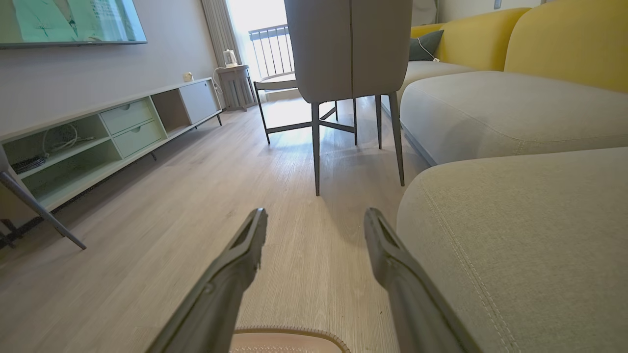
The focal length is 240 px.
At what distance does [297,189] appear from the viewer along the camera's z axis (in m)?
1.193

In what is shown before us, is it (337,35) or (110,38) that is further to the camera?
(110,38)

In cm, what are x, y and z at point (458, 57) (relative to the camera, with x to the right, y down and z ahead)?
(116.0, -94.2, 190.5)

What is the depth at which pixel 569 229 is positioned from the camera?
0.893ft

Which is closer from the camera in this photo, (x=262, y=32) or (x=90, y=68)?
(x=90, y=68)

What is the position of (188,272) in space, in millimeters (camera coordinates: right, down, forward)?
(-419, 328, 812)

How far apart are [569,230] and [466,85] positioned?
96.7cm

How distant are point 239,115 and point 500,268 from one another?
10.789 ft

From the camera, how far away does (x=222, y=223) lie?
3.415 feet

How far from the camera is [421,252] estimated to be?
1.270 ft

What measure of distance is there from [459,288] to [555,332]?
0.092 metres

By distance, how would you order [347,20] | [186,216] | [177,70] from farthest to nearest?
[177,70]
[186,216]
[347,20]

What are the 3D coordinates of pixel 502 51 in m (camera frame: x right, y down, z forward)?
(1.203, -0.792, 1.502)

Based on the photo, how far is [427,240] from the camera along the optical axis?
37.9 cm

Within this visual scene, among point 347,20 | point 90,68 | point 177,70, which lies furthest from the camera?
point 177,70

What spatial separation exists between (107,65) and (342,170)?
215.8 cm

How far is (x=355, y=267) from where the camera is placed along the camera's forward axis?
0.720 meters

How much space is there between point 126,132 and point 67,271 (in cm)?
95.6

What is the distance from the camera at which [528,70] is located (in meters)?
1.281

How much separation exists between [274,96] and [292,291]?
350.5 centimetres

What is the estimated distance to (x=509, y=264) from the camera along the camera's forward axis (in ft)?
0.877

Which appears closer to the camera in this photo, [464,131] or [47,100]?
[464,131]

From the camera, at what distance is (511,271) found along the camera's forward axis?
0.260 m
